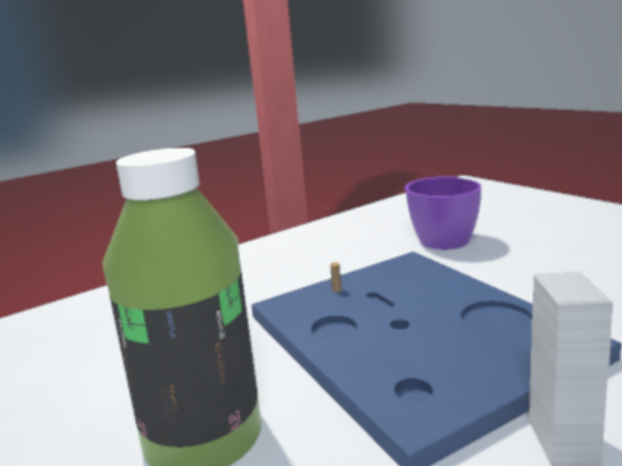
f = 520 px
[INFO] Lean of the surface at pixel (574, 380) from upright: 0°
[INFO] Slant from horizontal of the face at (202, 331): 90°
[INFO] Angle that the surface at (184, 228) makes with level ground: 61°
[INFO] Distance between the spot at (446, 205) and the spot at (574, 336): 8 in
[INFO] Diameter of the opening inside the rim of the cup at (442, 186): 2 in
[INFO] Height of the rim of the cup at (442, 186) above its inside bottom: 2 in
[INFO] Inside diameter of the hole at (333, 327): 1 in
